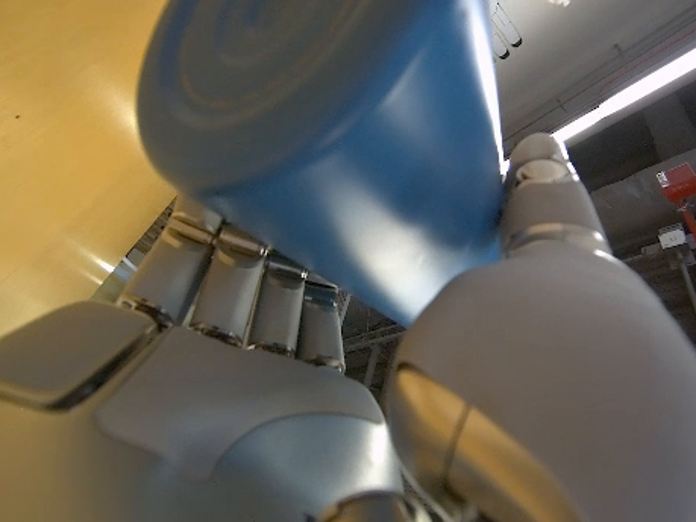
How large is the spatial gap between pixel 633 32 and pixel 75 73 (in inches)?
179.72

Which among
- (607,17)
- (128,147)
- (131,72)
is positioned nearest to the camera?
(131,72)

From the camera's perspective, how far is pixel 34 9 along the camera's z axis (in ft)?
0.675

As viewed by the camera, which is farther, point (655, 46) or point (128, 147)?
point (655, 46)

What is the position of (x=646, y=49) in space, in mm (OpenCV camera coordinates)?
(2805, -1840, 3404)

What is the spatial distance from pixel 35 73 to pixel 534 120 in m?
4.925

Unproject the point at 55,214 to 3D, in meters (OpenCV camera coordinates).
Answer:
(-0.385, -0.056, 0.420)

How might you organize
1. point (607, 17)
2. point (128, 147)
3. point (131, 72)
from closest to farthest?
point (131, 72) → point (128, 147) → point (607, 17)

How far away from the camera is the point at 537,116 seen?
4209mm

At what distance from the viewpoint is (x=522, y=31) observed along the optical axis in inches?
139.88

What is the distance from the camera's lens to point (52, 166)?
33.7 centimetres

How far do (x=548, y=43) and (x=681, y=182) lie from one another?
2.552m

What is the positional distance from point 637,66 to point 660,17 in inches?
13.92

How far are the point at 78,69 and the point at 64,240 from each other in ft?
1.174

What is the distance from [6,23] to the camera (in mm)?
194

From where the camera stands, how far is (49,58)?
241mm

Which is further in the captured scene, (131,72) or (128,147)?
(128,147)

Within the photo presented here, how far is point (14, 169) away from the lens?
283 mm

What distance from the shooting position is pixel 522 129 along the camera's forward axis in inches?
171.94

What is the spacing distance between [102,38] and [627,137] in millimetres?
4581

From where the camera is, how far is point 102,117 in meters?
0.372

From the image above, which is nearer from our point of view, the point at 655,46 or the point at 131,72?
the point at 131,72

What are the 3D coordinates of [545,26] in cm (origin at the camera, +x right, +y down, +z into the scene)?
(191.3, -211.2, 347.0)
